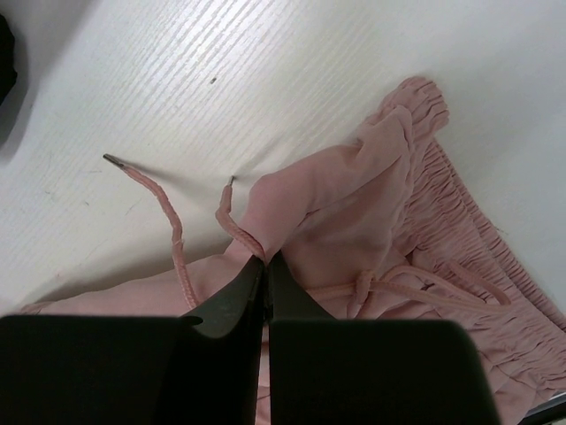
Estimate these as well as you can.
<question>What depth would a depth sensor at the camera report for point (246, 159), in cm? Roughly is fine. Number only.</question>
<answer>21</answer>
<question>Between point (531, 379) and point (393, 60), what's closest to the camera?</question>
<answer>point (393, 60)</answer>
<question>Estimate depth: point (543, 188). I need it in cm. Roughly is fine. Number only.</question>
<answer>20</answer>
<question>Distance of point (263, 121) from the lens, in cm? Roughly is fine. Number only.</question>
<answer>20</answer>
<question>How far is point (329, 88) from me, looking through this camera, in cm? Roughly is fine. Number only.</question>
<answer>19</answer>
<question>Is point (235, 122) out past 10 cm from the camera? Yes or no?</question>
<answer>Yes</answer>
